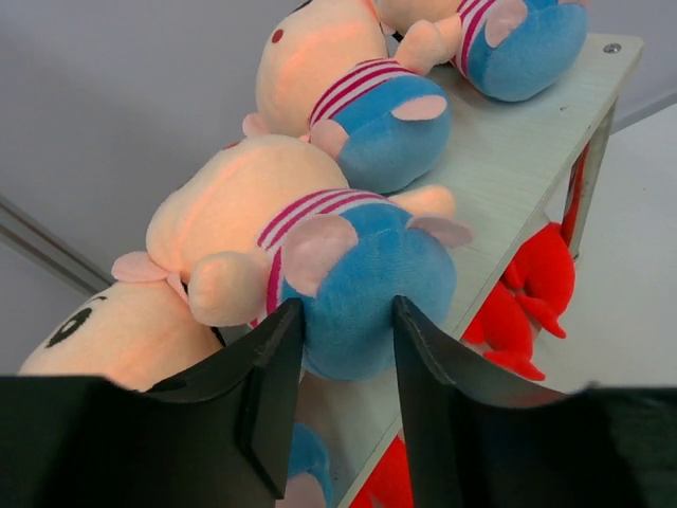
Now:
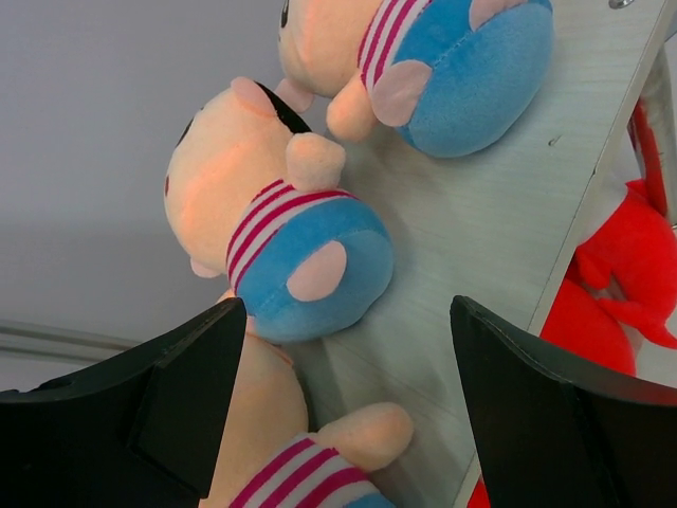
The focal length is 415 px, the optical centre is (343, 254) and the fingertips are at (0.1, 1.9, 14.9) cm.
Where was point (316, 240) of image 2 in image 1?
[422, 91]
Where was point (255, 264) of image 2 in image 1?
[361, 99]
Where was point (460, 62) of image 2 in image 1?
[545, 20]
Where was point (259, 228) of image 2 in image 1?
[369, 77]
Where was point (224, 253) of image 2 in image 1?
[317, 98]
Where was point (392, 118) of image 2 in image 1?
[491, 36]
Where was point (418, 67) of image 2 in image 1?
[523, 9]
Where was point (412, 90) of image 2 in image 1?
[511, 23]
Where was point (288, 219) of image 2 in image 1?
[395, 76]
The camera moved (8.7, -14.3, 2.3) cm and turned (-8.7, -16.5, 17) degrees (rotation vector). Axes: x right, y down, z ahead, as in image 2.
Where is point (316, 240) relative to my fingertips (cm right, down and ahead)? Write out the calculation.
Same point in image 1: (422, 91)
Lens distortion: small
With the camera's turn undone = (422, 91) rotated by (8.7, 16.5, -17) degrees = (494, -44)
Shift in y = -44 − 240 = -284 px
Pixels from centre = -44 − 254 = -298 px
Depth = (focal length × move down − pixels from centre × move ahead) ÷ shift = (415 × (-14.3) − (-298) × 2.3) ÷ (-284) = (-5934.5 − (-685.4)) ÷ (-284) = -5249.1 ÷ (-284) = 18.5 cm
Right of the camera = (x − centre x) × depth ÷ focal length = (316 − 343) × 18.5 ÷ 415 = -1.2 cm
Down from the camera = (y − centre y) × depth ÷ focal length = (240 − 254) × 18.5 ÷ 415 = -0.6 cm
From the fingertips = (right, down, depth) − fingertips = (-1.2, -0.6, 18.5) − (0.1, 1.9, 14.9) = (-1.3, -2.5, 3.6) cm
Between the fingers? no
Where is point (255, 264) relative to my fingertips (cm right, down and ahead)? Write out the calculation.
Same point in image 1: (361, 99)
Lens distortion: small
With the camera's turn undone = (361, 99) rotated by (8.7, 16.5, -17) degrees = (427, -3)
Shift in y = -3 − 264 = -267 px
Pixels from centre = -3 − 254 = -257 px
Depth = (focal length × move down − pixels from centre × move ahead) ÷ shift = (415 × (-14.3) − (-257) × 2.3) ÷ (-267) = (-5934.5 − (-591.1)) ÷ (-267) = -5343.4 ÷ (-267) = 20.0 cm
Right of the camera = (x − centre x) × depth ÷ focal length = (255 − 343) × 20.0 ÷ 415 = -4.2 cm
Down from the camera = (y − centre y) × depth ÷ focal length = (264 − 254) × 20.0 ÷ 415 = 0.5 cm
From the fingertips = (right, down, depth) − fingertips = (-4.2, 0.5, 20.0) − (0.1, 1.9, 14.9) = (-4.3, -1.4, 5.1) cm
Between the fingers? no
